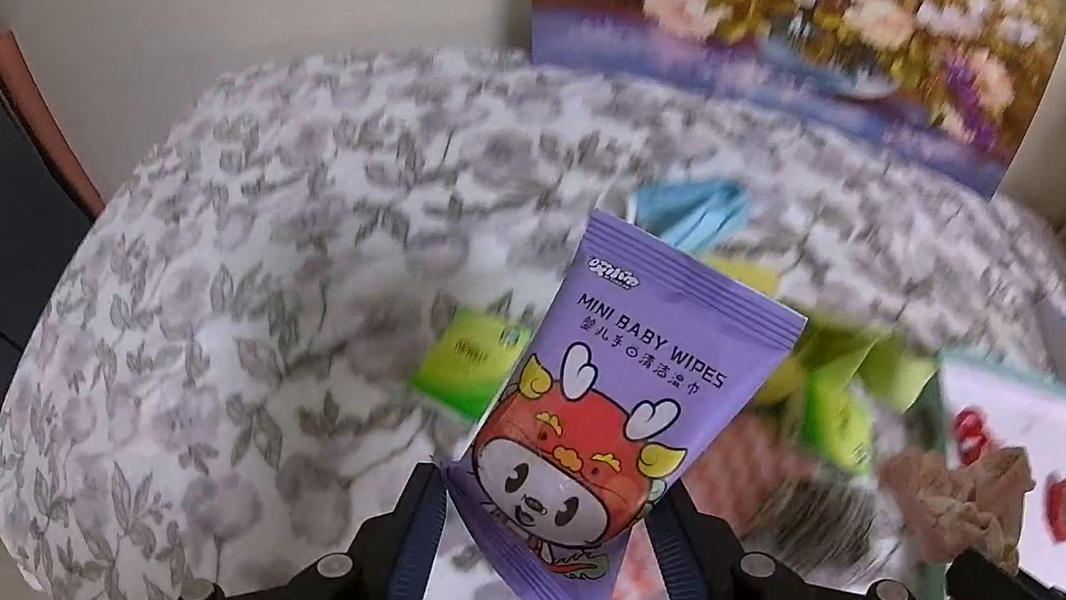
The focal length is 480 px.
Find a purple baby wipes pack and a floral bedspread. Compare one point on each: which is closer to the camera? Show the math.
Purple baby wipes pack: at (648, 349), depth ≈ 10.4 cm
Floral bedspread: at (212, 409), depth ≈ 27.8 cm
Compare the depths: 10.4 < 27.8
Answer: purple baby wipes pack
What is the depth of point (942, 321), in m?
0.30
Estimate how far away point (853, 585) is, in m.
0.22
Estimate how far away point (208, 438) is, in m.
0.27
